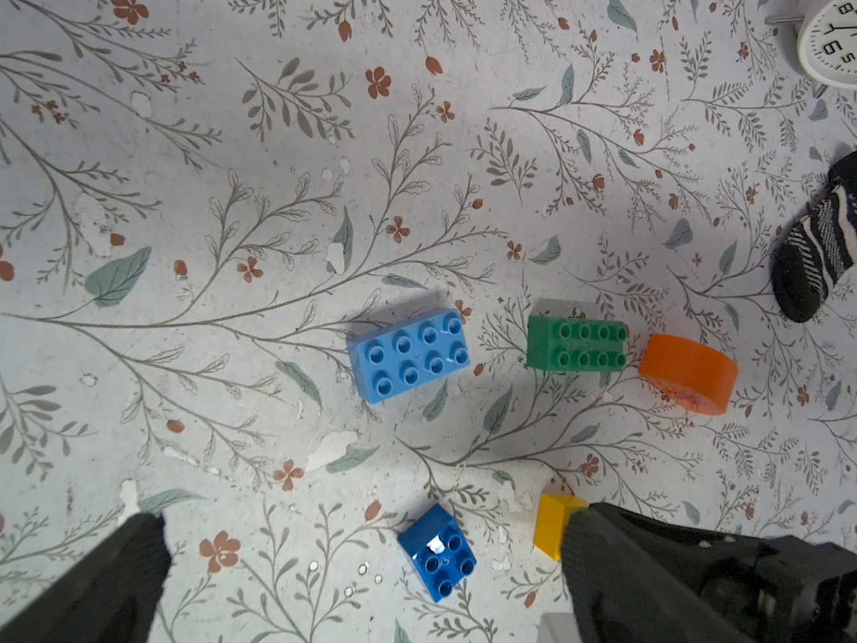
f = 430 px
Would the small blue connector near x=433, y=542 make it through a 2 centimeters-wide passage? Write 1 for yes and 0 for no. 0
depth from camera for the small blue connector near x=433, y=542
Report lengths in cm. roughly 23.9 centimeters
